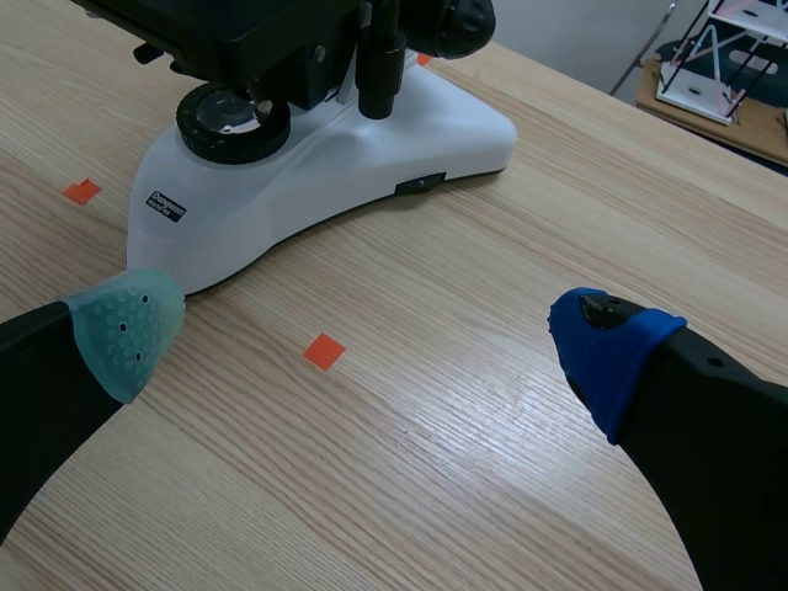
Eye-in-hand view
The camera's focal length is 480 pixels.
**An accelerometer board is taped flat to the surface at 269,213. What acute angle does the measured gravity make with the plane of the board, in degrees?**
5°

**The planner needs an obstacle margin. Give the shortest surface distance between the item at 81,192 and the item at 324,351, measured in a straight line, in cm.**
19.4 centimetres

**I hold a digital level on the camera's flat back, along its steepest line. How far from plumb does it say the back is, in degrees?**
59°

